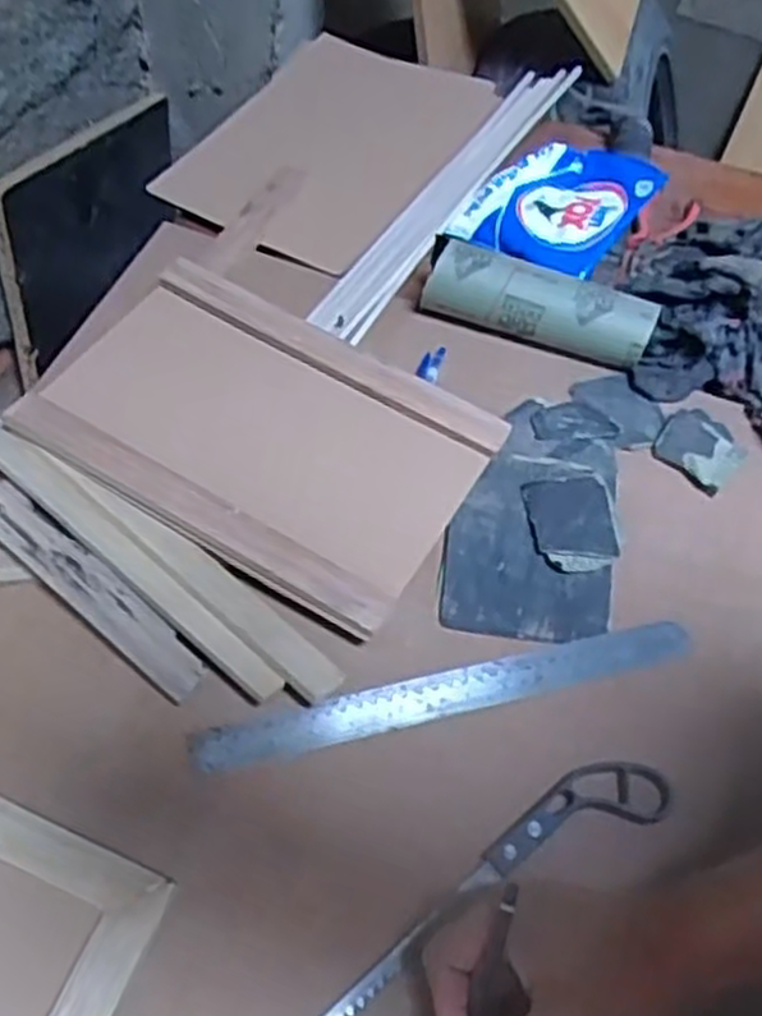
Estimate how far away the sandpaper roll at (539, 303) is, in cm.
73.0
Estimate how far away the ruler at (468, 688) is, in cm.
59.1
